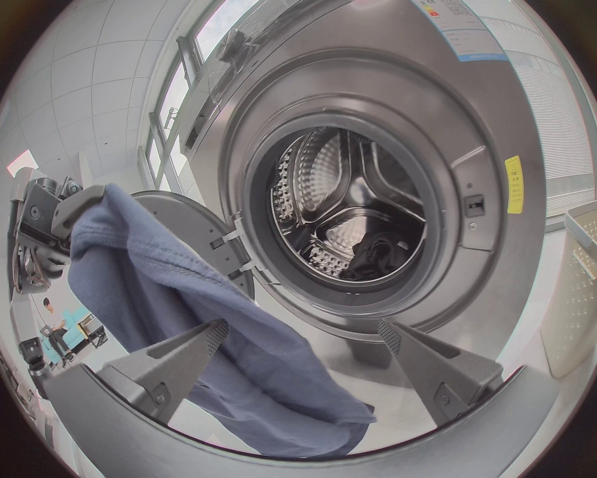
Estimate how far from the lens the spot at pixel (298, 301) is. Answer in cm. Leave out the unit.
34.0

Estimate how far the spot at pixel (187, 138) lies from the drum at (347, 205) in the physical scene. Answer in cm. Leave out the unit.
46.4

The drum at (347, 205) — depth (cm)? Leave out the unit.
47.7

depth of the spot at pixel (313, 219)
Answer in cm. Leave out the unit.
58.3

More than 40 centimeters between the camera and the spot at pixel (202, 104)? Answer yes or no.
no

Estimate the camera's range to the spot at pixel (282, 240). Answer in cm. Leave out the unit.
37.8

